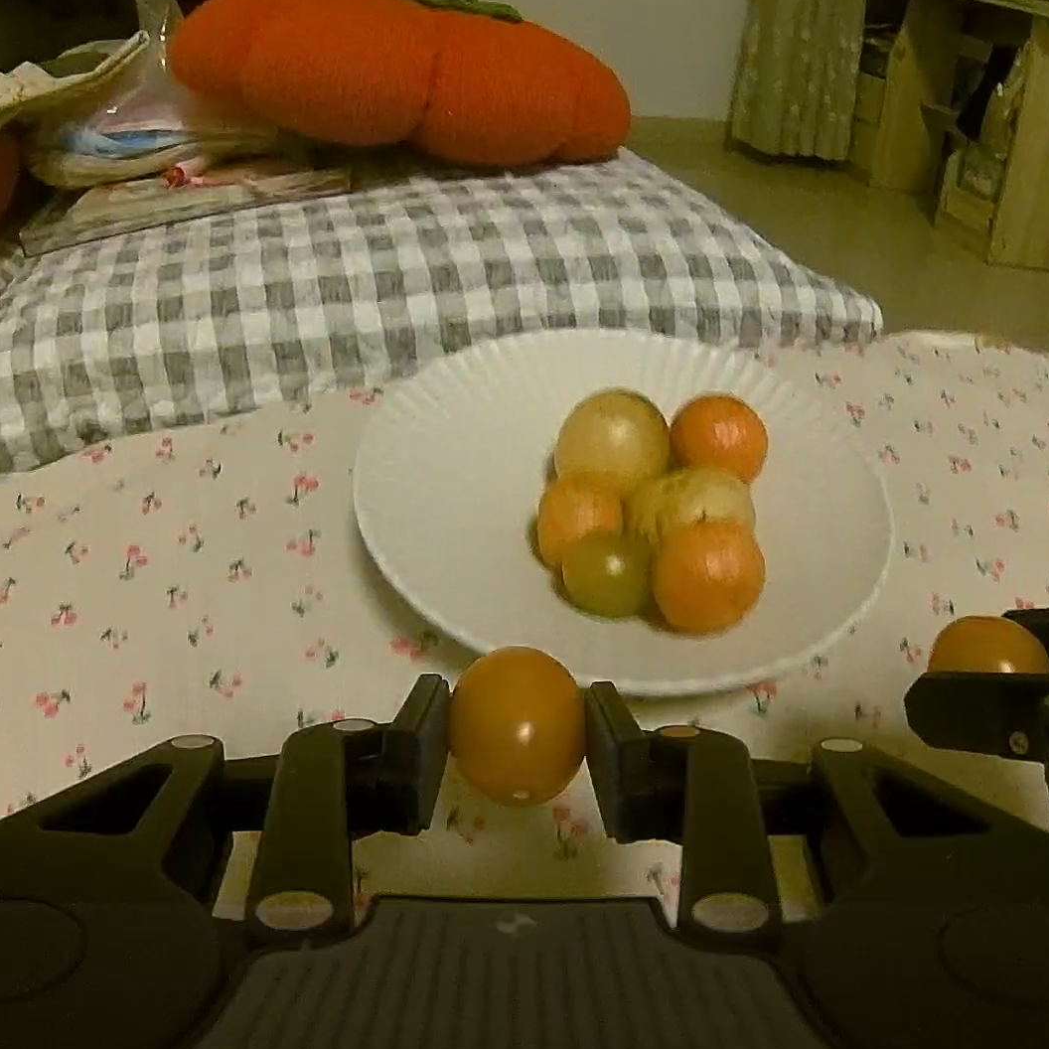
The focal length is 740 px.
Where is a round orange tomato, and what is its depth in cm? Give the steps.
Location: (518, 726)
Opposite edges: (517, 647), (517, 806)
Span in the image = 806 - 647 = 159 px
Physical span ~ 3.3 cm
Depth = focal length * physical span / span in the image = 740 * 3.3 / 159 = 15.4 cm
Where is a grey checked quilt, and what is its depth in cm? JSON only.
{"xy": [339, 294], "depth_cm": 38.2}
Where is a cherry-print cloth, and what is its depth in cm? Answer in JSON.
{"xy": [120, 602], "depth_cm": 28.8}
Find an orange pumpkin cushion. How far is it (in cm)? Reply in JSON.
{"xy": [398, 71], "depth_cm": 40.5}
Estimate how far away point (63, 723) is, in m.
0.244
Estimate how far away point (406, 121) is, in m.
0.431
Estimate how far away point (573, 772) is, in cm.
14.3
